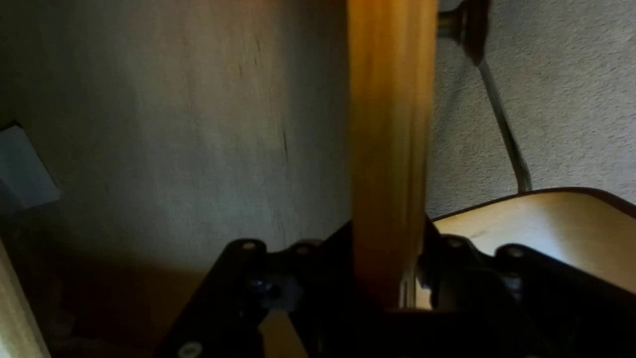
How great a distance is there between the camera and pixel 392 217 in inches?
4.22

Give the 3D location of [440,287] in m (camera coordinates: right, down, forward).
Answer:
(0.036, 0.032, 0.110)

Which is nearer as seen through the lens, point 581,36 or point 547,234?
point 547,234

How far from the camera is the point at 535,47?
711 millimetres

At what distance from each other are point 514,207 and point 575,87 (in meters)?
0.46

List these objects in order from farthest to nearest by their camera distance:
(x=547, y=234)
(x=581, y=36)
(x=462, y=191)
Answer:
(x=462, y=191) → (x=581, y=36) → (x=547, y=234)

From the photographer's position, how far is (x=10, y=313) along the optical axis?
11.3 cm

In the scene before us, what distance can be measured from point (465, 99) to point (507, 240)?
426mm

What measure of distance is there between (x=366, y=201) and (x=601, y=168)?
34.49 inches

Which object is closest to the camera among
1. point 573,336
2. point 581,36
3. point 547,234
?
point 573,336

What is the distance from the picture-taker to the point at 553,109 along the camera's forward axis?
2.443ft

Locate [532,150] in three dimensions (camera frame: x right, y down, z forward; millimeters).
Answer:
(456, -65, 783)

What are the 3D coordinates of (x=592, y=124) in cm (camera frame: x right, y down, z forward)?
(55.1, -11.5, 73.9)

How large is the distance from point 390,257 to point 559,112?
80.4cm

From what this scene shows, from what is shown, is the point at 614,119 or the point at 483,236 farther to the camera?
the point at 614,119

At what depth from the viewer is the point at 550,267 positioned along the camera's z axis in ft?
0.36

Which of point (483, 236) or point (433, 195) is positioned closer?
point (483, 236)

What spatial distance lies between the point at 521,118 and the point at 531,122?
0.02m

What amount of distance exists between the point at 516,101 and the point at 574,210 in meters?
0.43

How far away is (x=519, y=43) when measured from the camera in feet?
2.35

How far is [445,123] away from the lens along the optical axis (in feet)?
2.61

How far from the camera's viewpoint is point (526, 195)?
418 mm

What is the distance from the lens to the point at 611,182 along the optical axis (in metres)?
0.77
